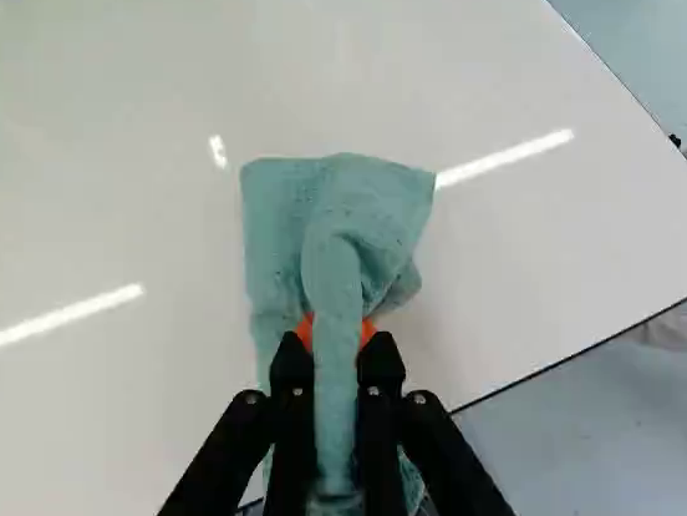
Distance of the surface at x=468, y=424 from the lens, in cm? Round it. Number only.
84

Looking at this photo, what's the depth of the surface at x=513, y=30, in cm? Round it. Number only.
30

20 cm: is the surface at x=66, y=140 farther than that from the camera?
Yes

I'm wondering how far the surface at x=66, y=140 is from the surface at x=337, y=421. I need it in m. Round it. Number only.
0.33

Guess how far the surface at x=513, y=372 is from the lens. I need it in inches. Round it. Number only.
8

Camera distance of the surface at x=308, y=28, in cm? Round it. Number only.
30

